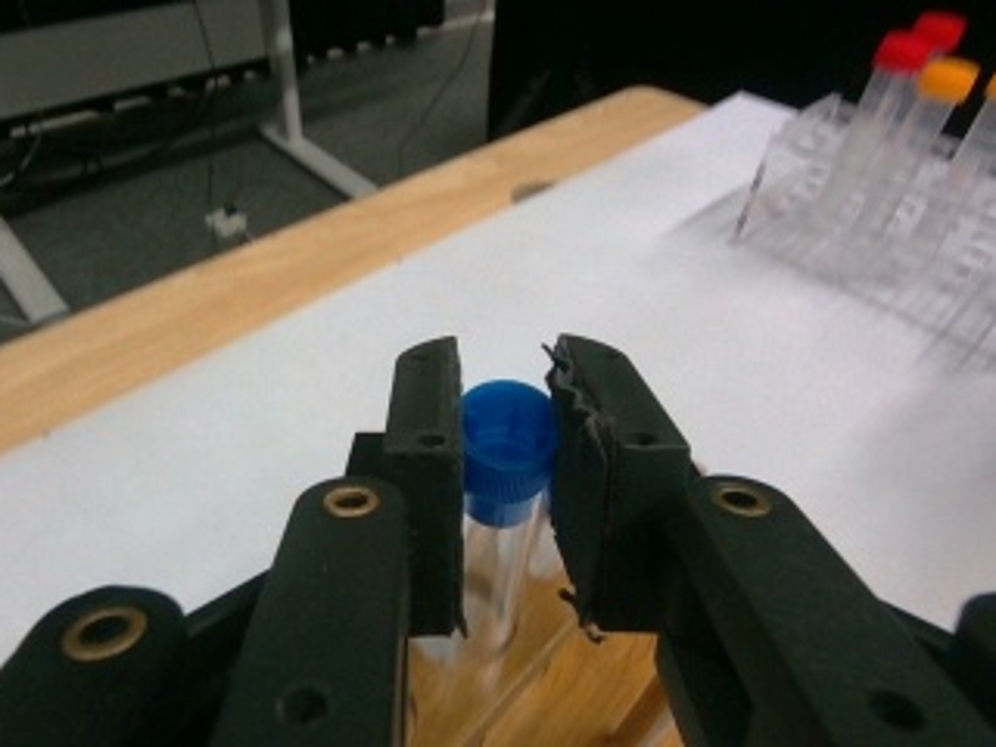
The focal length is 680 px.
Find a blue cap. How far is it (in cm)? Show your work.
Position in the image: (508, 409)
Endpoints: (510, 381), (510, 524)
Apparent size = 524 - 381 = 143 px
Real size ≈ 2.0 cm
Depth = focal length · real size / apparent size = 680 · 2.0 / 143 = 9.5 cm
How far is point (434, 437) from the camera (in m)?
0.08
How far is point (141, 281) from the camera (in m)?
1.39
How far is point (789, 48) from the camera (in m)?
1.02
